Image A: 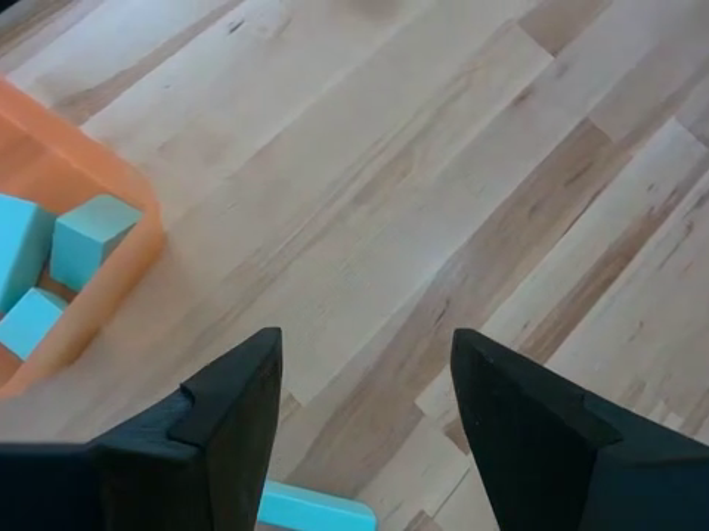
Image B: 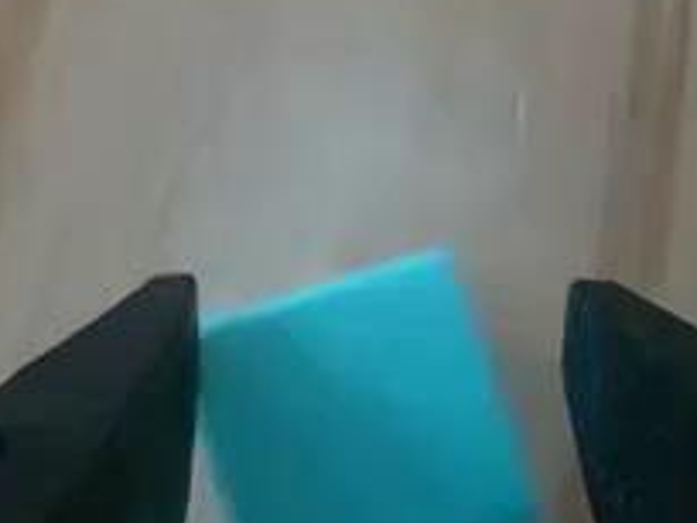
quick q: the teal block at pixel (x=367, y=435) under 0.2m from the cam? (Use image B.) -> Yes.
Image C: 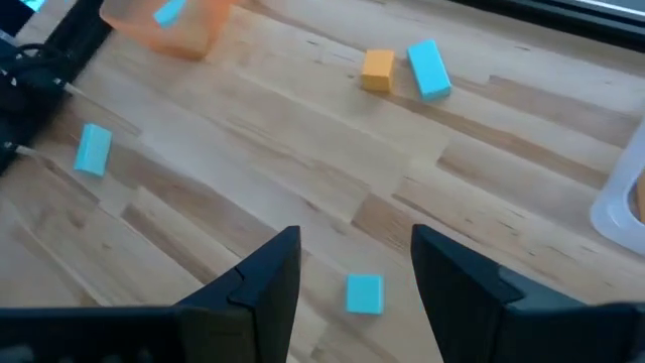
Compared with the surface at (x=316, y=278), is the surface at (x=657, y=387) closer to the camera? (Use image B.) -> Yes.
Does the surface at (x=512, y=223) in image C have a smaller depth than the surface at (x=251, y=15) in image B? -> No.
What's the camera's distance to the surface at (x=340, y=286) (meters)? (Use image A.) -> 0.30
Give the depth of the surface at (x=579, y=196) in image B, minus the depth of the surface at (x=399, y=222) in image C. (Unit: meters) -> -0.16
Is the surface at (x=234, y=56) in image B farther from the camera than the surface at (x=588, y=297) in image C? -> No.
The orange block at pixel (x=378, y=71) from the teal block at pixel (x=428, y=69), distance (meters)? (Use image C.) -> 0.05
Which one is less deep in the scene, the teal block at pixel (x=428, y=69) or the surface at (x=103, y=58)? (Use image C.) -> teal block at pixel (x=428, y=69)
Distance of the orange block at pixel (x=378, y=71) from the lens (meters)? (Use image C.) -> 0.33
